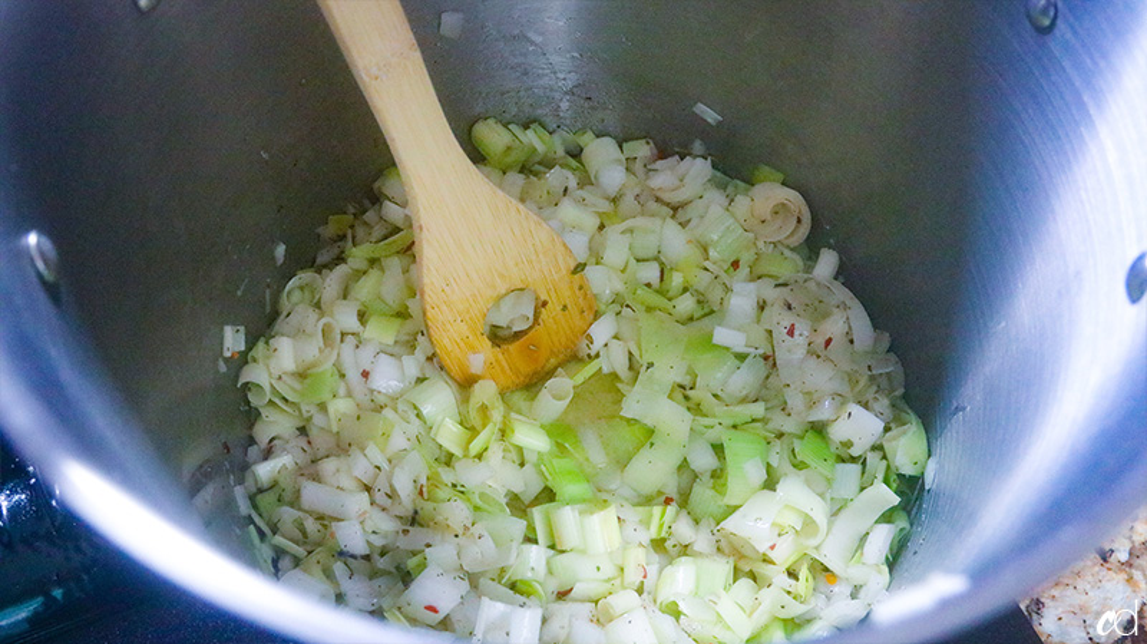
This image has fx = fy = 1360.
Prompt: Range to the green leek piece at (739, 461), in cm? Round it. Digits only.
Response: 47

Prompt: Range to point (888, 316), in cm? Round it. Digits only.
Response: 51

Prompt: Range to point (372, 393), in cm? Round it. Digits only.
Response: 49

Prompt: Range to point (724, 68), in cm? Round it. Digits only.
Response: 50

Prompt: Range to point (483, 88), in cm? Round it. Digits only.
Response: 52

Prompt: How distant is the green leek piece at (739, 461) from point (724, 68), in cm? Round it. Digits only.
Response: 14

